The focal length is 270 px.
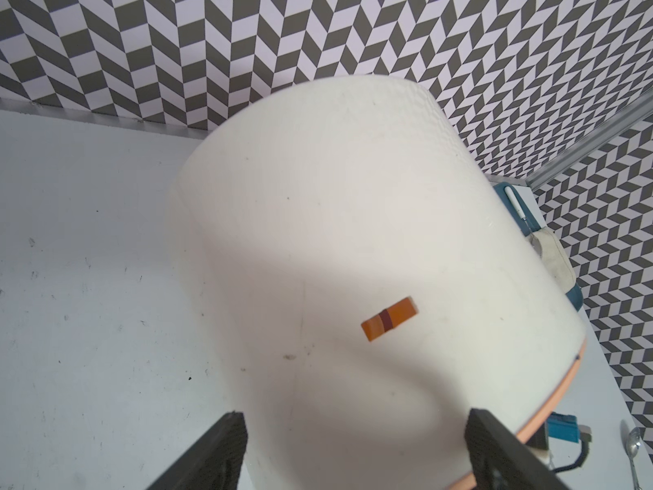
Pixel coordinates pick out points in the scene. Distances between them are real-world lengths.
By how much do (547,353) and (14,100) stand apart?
1.750 ft

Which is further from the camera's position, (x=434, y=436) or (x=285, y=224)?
(x=285, y=224)

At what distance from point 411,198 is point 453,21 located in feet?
1.14

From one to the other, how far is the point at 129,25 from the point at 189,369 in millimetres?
331

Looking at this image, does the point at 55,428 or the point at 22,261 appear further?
the point at 22,261

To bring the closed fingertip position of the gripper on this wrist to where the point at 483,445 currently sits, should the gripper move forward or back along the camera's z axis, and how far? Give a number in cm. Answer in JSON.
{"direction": "back", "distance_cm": 1.8}

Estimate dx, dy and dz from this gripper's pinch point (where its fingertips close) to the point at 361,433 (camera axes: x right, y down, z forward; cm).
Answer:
(0.9, 0.9, 0.3)

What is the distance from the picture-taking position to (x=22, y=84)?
31.7 cm

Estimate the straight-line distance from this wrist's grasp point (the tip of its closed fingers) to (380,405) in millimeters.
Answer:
17

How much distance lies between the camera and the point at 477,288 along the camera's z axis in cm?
11.7

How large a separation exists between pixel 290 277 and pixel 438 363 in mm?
65

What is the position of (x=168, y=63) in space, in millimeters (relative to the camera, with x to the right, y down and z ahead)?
(-180, -194, 329)

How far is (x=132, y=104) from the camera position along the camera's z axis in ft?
1.18

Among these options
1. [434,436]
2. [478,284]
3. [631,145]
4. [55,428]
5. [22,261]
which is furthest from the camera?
[631,145]

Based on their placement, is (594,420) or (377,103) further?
(594,420)

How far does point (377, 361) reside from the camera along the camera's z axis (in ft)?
0.33

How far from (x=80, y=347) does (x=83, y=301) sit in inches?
1.56

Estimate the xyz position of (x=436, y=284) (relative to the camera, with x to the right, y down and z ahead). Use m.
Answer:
(0.046, 0.016, 0.112)

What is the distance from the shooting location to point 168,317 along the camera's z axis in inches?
11.28

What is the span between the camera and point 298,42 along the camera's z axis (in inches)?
13.18

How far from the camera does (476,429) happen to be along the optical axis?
79 millimetres

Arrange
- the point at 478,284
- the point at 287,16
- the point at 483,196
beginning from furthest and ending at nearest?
the point at 287,16
the point at 483,196
the point at 478,284

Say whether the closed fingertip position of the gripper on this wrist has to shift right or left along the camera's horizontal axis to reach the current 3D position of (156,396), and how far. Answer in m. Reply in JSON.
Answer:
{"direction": "left", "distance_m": 0.162}

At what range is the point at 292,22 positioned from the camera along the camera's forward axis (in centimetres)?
31.6

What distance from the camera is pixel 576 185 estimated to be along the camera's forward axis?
2.131 feet

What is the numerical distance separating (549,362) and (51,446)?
1.155 ft

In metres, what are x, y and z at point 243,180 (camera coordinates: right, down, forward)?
(-0.038, -0.028, 0.129)
